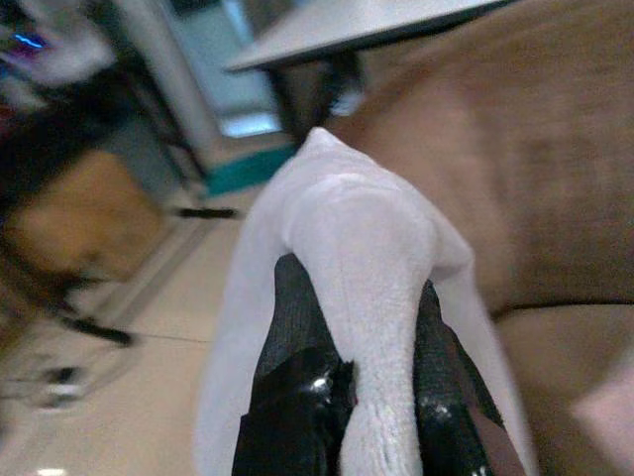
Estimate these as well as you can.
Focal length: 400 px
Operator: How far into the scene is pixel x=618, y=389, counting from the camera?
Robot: ~445 mm.
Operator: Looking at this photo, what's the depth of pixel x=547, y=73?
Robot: ~440 mm.
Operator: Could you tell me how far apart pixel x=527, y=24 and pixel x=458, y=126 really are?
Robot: ~146 mm.
